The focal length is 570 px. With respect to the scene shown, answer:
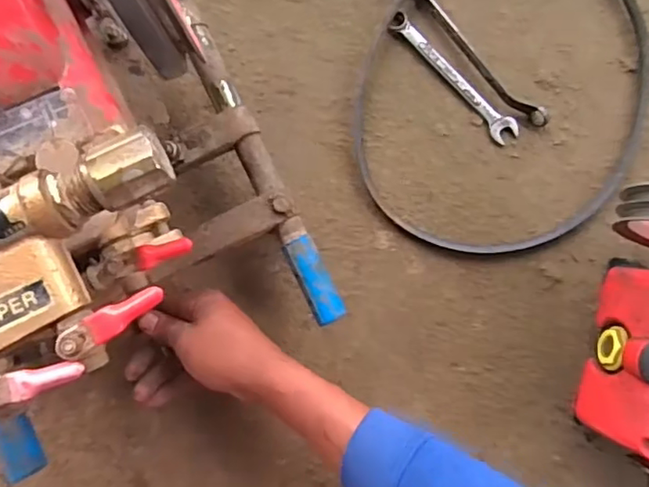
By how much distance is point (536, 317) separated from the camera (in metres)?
0.585

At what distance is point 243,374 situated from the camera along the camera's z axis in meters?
0.465

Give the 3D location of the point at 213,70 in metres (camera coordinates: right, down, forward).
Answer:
(-0.095, -0.151, 0.494)

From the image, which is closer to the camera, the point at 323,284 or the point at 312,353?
the point at 323,284

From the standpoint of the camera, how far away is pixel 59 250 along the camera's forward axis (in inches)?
10.92

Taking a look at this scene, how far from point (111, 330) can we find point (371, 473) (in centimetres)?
23.4

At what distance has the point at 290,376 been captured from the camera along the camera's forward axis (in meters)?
0.457

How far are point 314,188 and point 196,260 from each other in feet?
0.466

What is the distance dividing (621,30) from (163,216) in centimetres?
51.9

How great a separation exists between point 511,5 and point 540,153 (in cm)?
17.0

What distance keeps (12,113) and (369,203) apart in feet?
1.075

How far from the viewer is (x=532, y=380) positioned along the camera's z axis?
23.09 inches

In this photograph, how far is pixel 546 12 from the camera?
0.591 metres

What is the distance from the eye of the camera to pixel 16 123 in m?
0.340

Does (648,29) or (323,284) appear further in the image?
(648,29)

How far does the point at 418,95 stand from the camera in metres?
0.571

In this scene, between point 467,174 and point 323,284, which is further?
point 467,174

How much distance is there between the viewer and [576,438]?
0.589 m

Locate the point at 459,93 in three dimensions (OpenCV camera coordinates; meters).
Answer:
(0.141, -0.157, 0.572)

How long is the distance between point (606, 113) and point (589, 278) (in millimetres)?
176

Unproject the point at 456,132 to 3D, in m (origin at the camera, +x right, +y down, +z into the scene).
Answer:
(0.140, -0.117, 0.582)
